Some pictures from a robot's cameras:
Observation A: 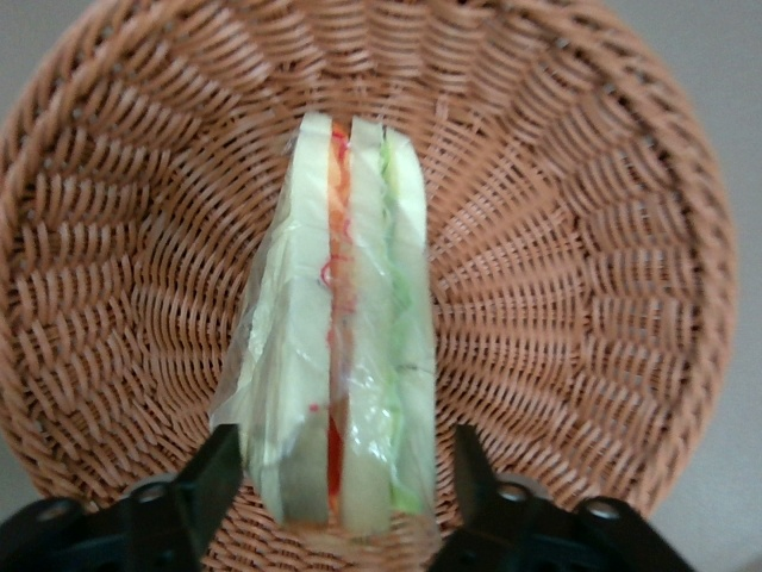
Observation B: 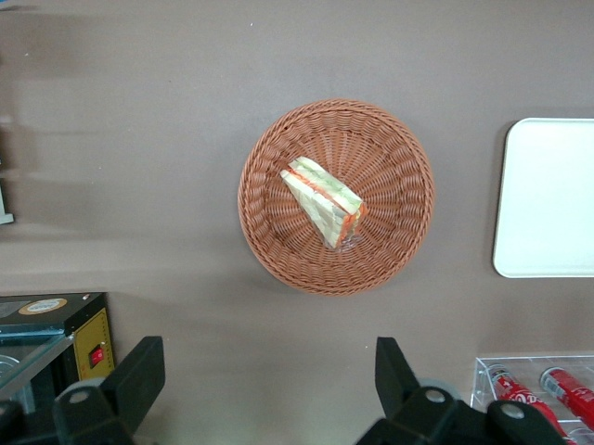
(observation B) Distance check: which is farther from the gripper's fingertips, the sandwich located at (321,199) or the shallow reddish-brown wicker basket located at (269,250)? the shallow reddish-brown wicker basket
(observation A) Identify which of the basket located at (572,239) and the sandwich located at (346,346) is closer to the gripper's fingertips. the sandwich
